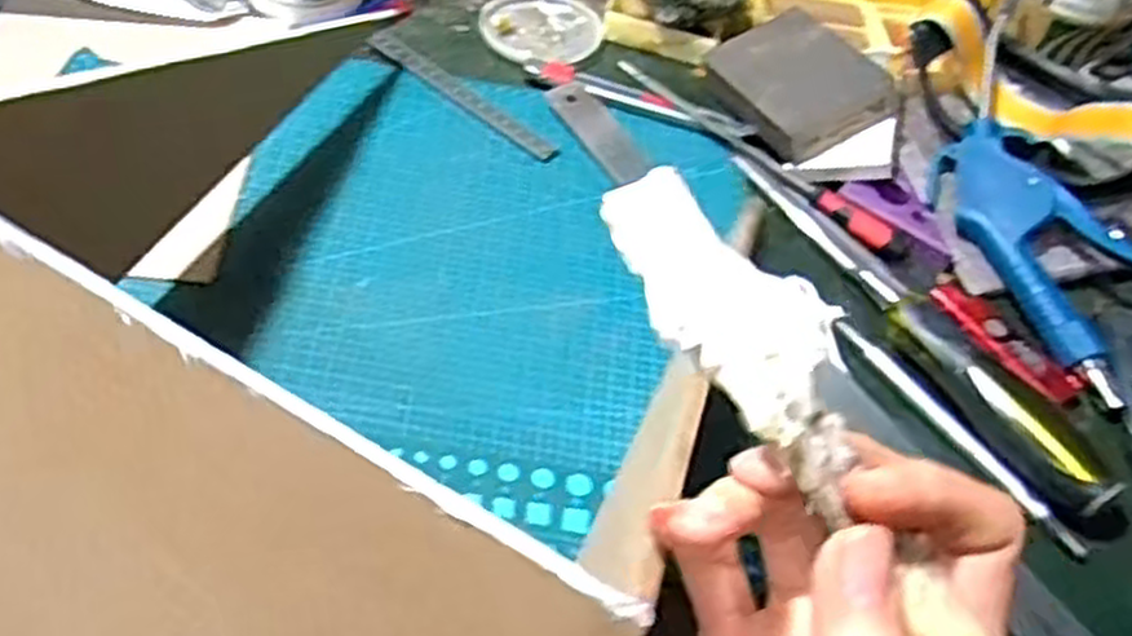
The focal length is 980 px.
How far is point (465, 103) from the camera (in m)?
0.581
